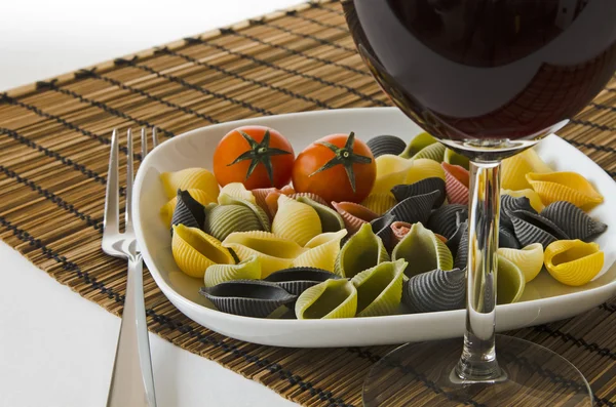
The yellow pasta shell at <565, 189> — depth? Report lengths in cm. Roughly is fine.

~52 centimetres

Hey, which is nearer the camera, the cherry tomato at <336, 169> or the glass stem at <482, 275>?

the glass stem

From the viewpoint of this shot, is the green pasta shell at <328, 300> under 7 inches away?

nope

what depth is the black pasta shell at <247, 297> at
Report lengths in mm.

~455 millimetres

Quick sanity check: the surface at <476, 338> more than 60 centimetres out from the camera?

nope

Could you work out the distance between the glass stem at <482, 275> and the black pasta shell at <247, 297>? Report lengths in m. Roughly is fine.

~0.09 metres

